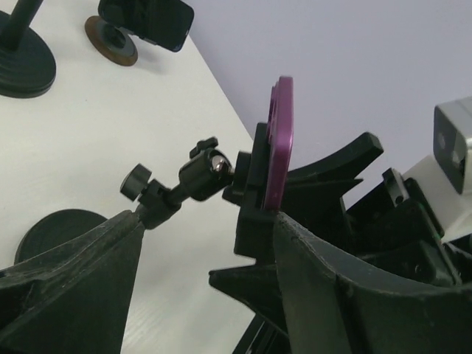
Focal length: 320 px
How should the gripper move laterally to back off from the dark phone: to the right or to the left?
Right
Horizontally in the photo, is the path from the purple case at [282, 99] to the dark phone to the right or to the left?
Left
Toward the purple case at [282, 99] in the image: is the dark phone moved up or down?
Down
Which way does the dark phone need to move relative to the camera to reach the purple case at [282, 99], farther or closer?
Closer
